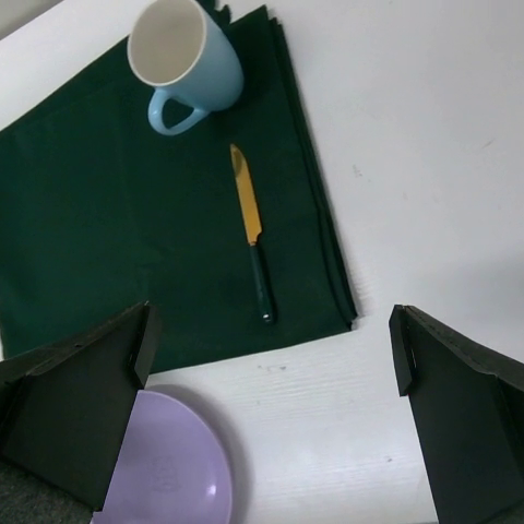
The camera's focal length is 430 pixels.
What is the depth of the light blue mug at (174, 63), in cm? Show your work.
Physical size ≈ 8.7 cm
Edges: (142, 80), (226, 38)
Size in the image = √((226 − 142)² + (80 − 38)²) = 94 px
Distance from the camera = focal length × physical size / size in the image = 430 × 8.7 / 94 = 39.8 cm
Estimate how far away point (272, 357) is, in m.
0.448
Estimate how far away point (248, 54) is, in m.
0.458
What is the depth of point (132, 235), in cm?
50.2
